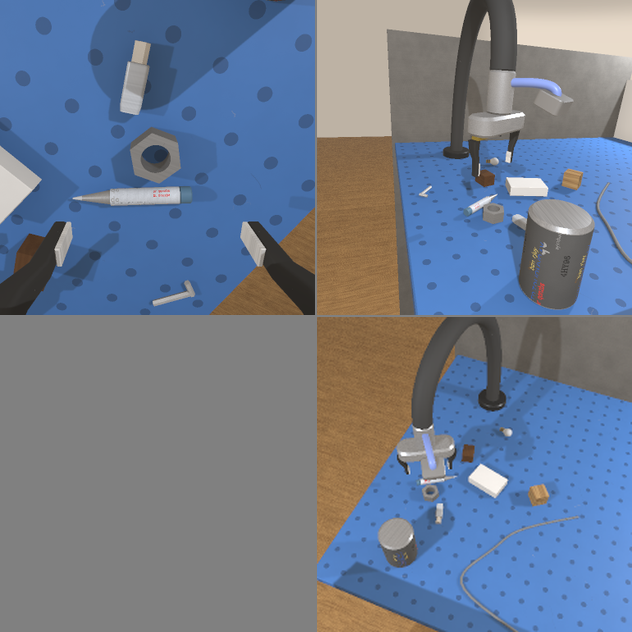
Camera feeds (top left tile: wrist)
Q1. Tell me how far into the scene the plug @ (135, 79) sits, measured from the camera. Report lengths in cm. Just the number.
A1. 19.0

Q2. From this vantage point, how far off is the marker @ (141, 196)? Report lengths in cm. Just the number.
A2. 22.6

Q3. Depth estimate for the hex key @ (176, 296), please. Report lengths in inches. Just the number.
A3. 11.2

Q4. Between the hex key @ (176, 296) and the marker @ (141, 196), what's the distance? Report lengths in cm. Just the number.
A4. 13.7

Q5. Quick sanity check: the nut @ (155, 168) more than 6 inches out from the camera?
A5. Yes

